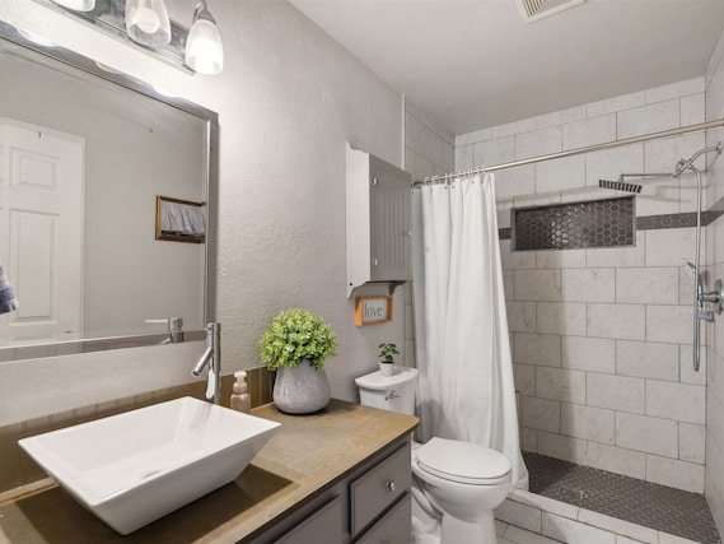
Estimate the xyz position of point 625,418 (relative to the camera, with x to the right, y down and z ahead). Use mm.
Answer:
(1669, 931, 2664)

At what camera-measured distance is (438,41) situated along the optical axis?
2.06m

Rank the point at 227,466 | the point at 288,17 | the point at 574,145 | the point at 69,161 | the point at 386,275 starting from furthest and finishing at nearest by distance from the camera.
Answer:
the point at 574,145
the point at 386,275
the point at 288,17
the point at 69,161
the point at 227,466

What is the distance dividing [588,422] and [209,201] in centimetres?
276

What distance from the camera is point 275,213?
1.66 metres

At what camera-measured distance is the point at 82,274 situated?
1077 mm

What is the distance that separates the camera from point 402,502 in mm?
1381

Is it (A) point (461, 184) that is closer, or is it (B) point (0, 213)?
(B) point (0, 213)

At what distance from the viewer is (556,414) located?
2.89m

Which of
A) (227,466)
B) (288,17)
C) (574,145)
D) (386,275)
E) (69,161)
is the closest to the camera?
(227,466)

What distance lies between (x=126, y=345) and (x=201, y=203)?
51cm

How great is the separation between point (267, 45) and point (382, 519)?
70.5 inches

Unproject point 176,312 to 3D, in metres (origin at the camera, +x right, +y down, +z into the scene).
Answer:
(-0.60, 0.13, 1.29)

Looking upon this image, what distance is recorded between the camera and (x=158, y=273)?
1.25 m

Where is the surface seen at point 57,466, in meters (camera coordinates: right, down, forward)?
(-0.60, 0.38, 0.78)

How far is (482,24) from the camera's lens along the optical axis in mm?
1940

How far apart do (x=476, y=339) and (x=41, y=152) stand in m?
2.07

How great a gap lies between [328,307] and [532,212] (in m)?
1.92

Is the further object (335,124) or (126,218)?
(335,124)

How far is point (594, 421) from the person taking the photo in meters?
2.76

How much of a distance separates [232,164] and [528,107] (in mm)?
2262

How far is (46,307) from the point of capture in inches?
39.5
